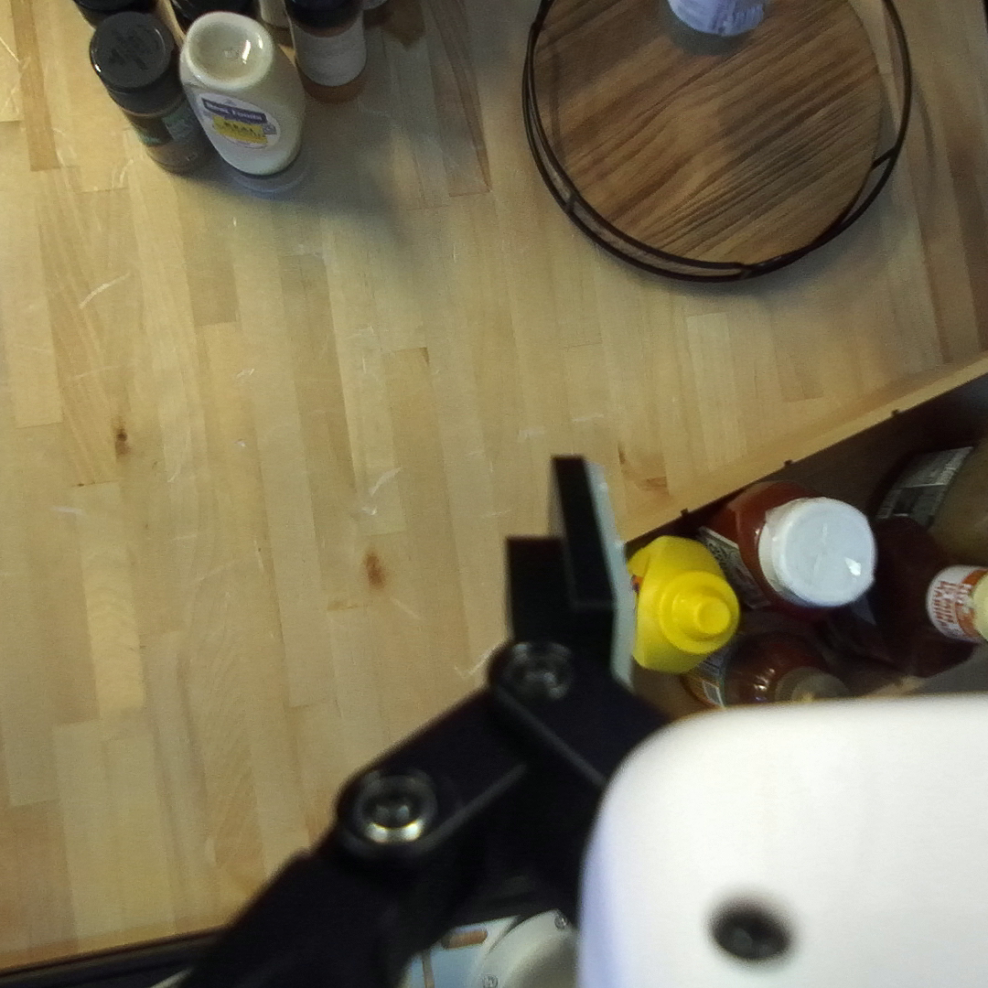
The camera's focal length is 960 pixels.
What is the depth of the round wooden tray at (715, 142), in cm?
62.8
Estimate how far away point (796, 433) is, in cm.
62.4
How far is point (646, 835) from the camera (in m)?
0.081
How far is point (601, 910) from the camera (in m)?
0.079
